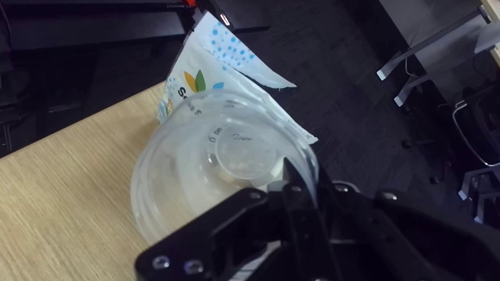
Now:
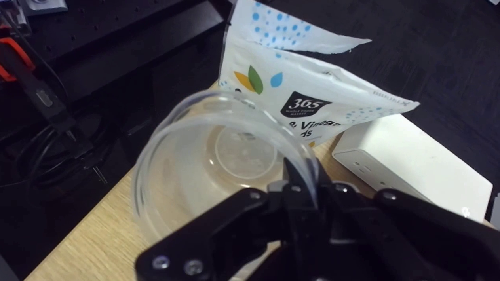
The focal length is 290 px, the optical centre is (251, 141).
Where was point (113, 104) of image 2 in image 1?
[53, 68]
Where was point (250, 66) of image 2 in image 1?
[199, 71]
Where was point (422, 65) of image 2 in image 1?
[338, 135]
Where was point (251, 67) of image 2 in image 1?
[200, 71]
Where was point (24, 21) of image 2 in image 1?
out of view
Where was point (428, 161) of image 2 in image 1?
hidden
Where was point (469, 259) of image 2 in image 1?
on the gripper
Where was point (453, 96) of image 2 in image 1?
[356, 168]
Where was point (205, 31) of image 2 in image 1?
[166, 36]
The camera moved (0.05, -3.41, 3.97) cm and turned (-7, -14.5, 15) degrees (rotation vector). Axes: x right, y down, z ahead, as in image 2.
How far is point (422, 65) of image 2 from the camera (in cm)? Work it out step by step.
Same point in image 1: (338, 135)
Lens distortion: small
Corrected for the turn = (338, 135) rotated by (7, 14.5, -15) degrees = (418, 61)
Parallax in x = 418 - 422 = -4 px, too small to triangulate
Depth by eye: about 178.1 cm
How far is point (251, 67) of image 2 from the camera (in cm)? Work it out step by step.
Same point in image 1: (200, 71)
Lens distortion: small
Corrected for the turn = (200, 71) rotated by (7, 14.5, -15) degrees = (251, 41)
Parallax in y = 41 - 67 = -26 px
Pixels from centre = 41 - 141 = -100 px
Depth = (focal length * move down - pixels from centre * move ahead) / parallax = (290 * (-3.41) - (-100) * 3.97) / (-26) = (-988.9 - (-397)) / (-26) = -591.9 / (-26) = 22.8 cm
